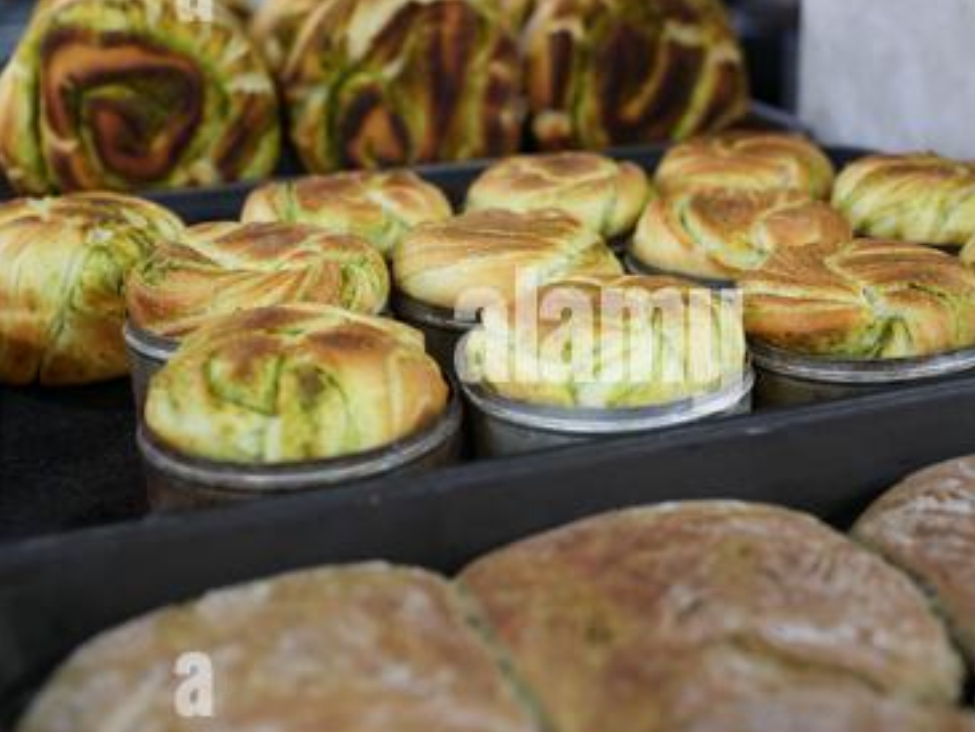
estimated depth of point <605, 602>	26.6 inches
estimated depth of the metal tin mold at <287, 479>	29.5 inches
farther item, the round bread loaf at <289, 671> vs point <404, 410>	Point <404, 410>
point <33, 372> range from camera	38.3 inches
point <856, 426> depth (from camera)	30.7 inches
